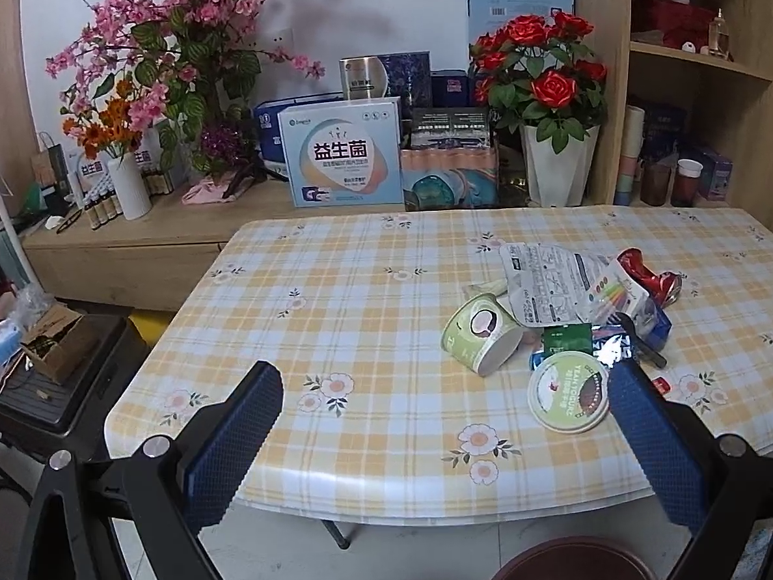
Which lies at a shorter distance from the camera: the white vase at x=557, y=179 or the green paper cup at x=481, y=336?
the green paper cup
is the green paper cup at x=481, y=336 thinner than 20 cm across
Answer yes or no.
yes
